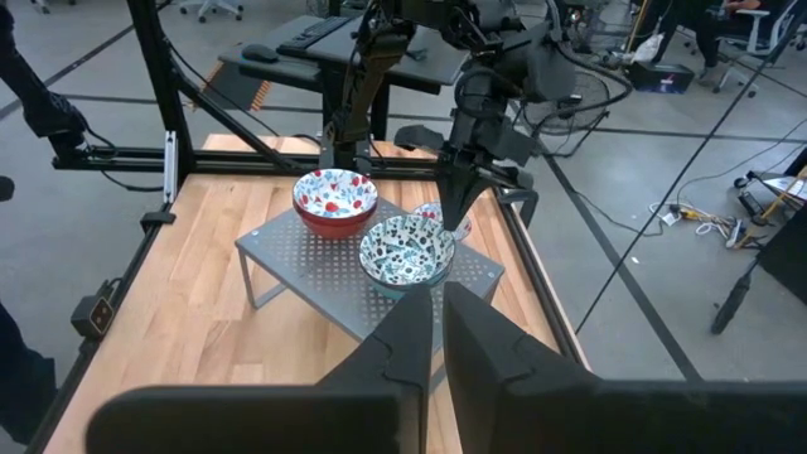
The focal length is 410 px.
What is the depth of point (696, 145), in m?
3.26
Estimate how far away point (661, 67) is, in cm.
405.9
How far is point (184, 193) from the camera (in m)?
0.86
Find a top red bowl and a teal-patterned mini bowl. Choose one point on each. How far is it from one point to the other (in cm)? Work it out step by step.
Top red bowl: at (334, 194), depth ≈ 59.5 cm
Teal-patterned mini bowl: at (407, 245), depth ≈ 50.0 cm
Gap in the image plane ≈ 12.5 cm
Depth gap = 59.5 − 50.0 = 9.5 cm
Straight-line distance = √(gap in the image plane² + depth gap²) = √(12.5² + 9.5²) = 15.7 cm
